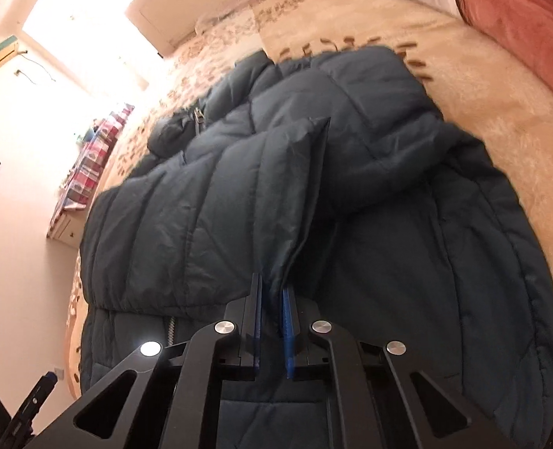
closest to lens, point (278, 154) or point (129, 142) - point (278, 154)
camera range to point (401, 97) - 141 mm
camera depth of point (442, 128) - 122 mm
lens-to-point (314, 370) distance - 67 mm
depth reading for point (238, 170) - 167 mm
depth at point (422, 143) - 124 mm
